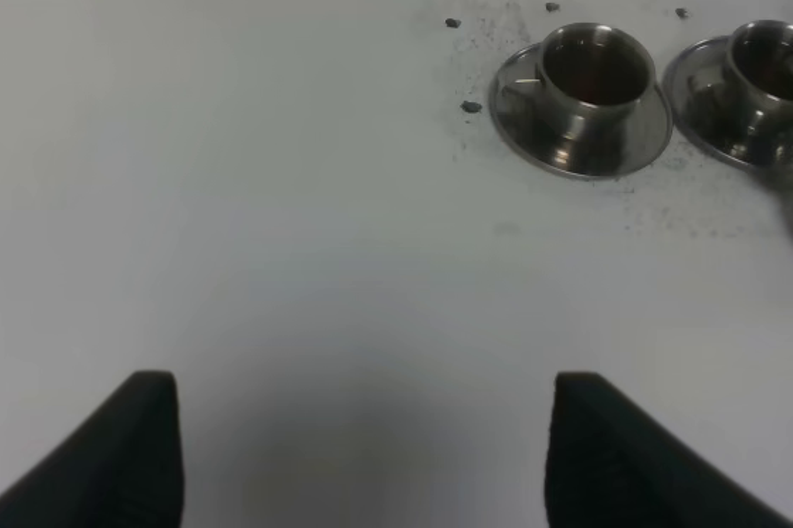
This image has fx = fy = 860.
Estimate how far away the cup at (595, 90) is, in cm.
45.6
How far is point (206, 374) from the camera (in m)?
0.362
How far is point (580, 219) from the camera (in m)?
0.421
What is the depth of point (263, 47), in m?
0.479
